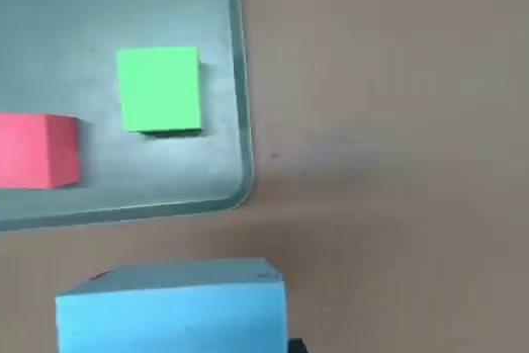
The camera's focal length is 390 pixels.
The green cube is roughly 61mm across.
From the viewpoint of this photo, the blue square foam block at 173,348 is 105mm away.
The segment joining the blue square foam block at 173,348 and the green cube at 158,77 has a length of 241mm.
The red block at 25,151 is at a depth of 308mm.
